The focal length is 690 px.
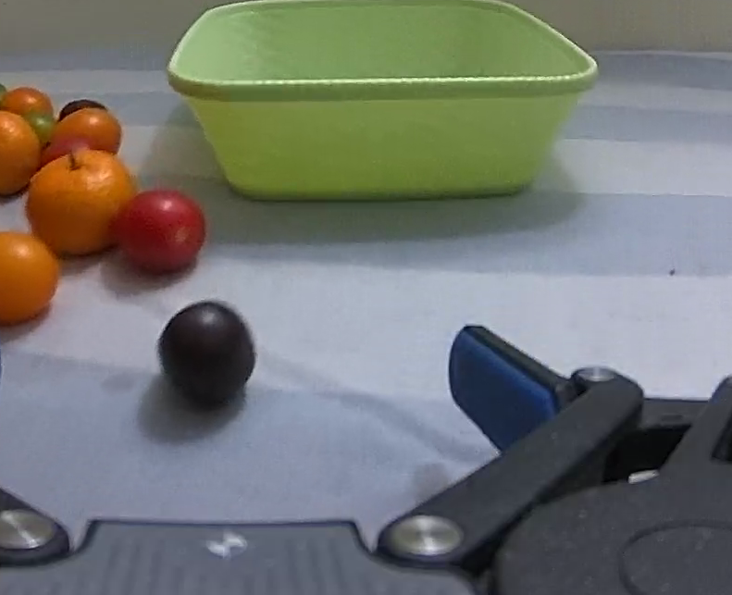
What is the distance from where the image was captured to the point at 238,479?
0.16 metres

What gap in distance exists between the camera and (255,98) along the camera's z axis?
0.23m

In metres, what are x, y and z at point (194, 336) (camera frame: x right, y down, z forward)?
(-0.042, 0.010, 0.166)

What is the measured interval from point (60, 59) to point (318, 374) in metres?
0.41

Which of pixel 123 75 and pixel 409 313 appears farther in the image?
pixel 123 75

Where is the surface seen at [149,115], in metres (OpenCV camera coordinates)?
(-0.118, -0.099, 0.354)

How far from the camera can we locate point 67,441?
16.4cm

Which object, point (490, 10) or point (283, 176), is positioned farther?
point (490, 10)

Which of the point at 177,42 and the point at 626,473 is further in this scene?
the point at 177,42

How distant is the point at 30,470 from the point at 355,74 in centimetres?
29.5

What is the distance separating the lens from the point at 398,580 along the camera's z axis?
0.06m

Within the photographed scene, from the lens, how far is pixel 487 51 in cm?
36.3

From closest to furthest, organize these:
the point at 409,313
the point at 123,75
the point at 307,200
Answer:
the point at 409,313
the point at 307,200
the point at 123,75

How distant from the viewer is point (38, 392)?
0.581ft

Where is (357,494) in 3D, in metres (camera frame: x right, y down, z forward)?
(-0.001, 0.047, 0.159)

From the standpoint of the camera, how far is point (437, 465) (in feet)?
0.54

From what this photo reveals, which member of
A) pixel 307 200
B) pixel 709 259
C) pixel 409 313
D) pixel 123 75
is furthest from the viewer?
pixel 123 75

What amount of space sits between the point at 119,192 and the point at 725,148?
29.5 cm

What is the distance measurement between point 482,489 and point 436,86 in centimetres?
18.5

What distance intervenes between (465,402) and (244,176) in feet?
0.54

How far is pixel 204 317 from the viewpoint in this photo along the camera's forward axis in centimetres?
16.8

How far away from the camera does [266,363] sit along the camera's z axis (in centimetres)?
19.4

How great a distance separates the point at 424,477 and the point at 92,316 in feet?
0.38
